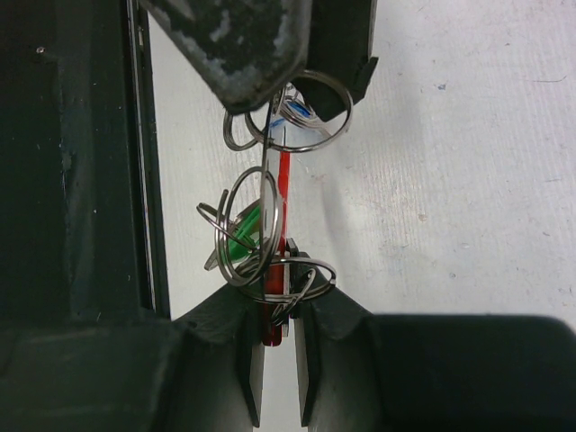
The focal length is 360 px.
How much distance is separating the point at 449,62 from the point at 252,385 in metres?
0.26

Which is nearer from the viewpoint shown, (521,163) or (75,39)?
(521,163)

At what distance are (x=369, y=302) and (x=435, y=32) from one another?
0.20 metres

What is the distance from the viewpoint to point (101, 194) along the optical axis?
0.958 feet

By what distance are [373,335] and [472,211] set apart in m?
0.24

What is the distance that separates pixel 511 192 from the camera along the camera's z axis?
23.4 cm

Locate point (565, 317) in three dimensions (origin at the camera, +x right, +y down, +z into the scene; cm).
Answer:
(17.7, 6.5, 22.1)

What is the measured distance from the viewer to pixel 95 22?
31.0 cm

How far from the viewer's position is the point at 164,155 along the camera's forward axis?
286 millimetres

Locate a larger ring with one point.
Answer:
[311, 136]

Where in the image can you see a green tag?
(240,236)

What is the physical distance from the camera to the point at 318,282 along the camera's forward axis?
4.15 inches

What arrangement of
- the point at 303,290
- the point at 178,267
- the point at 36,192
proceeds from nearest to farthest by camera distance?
the point at 303,290
the point at 178,267
the point at 36,192

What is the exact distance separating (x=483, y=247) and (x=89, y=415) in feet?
0.83

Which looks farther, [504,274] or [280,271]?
[504,274]

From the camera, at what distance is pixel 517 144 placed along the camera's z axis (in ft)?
0.78

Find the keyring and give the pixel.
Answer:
[274,260]

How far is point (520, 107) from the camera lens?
23.9cm

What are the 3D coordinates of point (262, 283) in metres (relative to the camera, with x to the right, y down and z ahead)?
(-0.007, 0.022, 0.112)

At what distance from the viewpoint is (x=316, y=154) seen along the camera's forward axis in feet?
0.86
